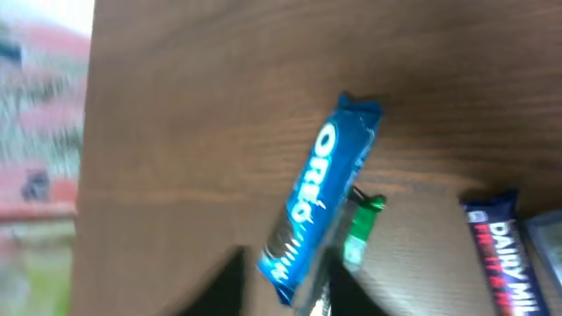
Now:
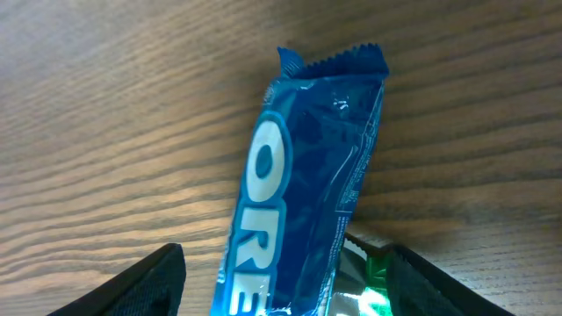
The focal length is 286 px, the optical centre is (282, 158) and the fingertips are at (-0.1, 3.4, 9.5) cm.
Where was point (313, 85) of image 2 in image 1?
[351, 113]
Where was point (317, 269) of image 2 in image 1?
[338, 189]
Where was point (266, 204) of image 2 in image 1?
[322, 157]
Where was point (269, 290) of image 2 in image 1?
[316, 192]
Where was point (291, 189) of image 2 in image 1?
[334, 154]
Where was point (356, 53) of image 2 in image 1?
[370, 103]
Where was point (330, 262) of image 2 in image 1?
[345, 190]
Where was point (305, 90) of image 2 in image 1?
[348, 115]
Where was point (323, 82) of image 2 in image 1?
[356, 113]
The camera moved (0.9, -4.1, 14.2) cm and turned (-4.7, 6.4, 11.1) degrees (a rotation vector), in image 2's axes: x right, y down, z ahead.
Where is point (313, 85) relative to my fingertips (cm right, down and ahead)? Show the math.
In image 1: (351, 113)
Lens distortion: small
Corrected for the turn = (351, 113) rotated by (4.7, -6.4, -11.1) degrees = (307, 80)
Disparity in x = 307 − 313 = -6 px, too small to triangulate
Depth ≈ 9.7 cm
Right of the camera = (x − centre x) × depth / focal length = (313 − 282) × 9.7 / 286 = 1.1 cm
Down from the camera = (y − centre y) × depth / focal length = (85 − 158) × 9.7 / 286 = -2.5 cm
Offset = (right, down, depth) − fingertips = (1.1, -2.5, 9.7) − (-0.1, 3.4, 9.5) = (1.2, -5.9, 0.2) cm
Is that point where the fingertips would close? no
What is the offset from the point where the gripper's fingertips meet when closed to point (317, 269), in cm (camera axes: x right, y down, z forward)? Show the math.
In image 1: (338, 189)
Lens distortion: small
Corrected for the turn = (338, 189) rotated by (4.7, -6.4, -11.1) degrees = (308, 157)
Disparity in y = 157 − 269 = -112 px
Pixels from centre = 157 − 158 = -1 px
Depth = (focal length × move down − pixels from centre × move ahead) / disparity = (286 × (-4.1) − (-1) × 14.2) / (-112) = (-1172.6 − (-14.2)) / (-112) = -1158.4 / (-112) = 10.3 cm
Right of the camera = (x − centre x) × depth / focal length = (317 − 282) × 10.3 / 286 = 1.3 cm
Down from the camera = (y − centre y) × depth / focal length = (269 − 158) × 10.3 / 286 = 4.0 cm
Offset = (right, down, depth) − fingertips = (1.3, 4.0, 10.3) − (-0.1, 3.4, 9.5) = (1.4, 0.6, 0.8) cm
Is that point where the fingertips would close? maybe
